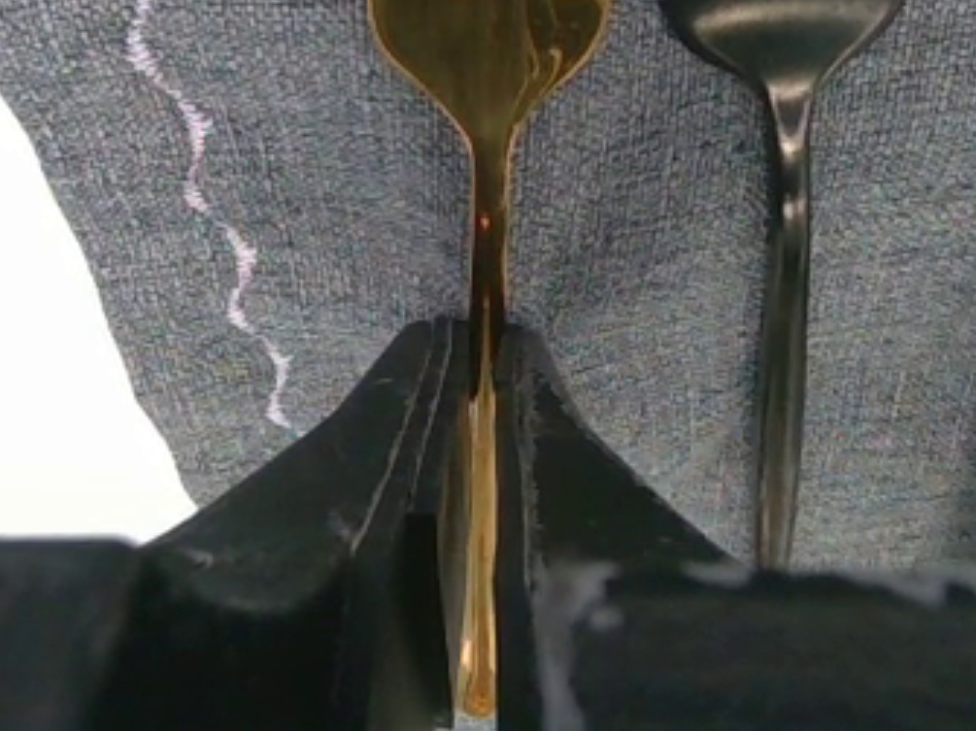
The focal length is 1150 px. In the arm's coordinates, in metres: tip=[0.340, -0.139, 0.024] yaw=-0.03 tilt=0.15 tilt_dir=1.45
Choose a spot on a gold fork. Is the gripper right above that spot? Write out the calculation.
Gold fork: at (490, 1)
Where the gripper would land: (486, 277)
Gap right in the picture ≈ 0.002 m
Gap up in the picture ≈ 0.052 m
Picture right, in the arm's axes = (cos(yaw), sin(yaw)) = (cos(-0.03), sin(-0.03)) = (1.000, -0.030)
Picture up, in the arm's axes = (-sin(yaw), cos(yaw)) = (0.030, 1.000)
Move = gap right × picture right + gap up × picture up = 0.002 × (1.000, -0.030) + 0.052 × (0.030, 1.000) = (0.004, 0.052) m
Target = tip + move = (0.340, -0.139) + (0.004, 0.052) = (0.344, -0.087) m
Distance to move = √(0.004² + 0.052²) = 0.052 m
Lined up (within 0.02 m)? 0.052 ≥ 0.02, so no
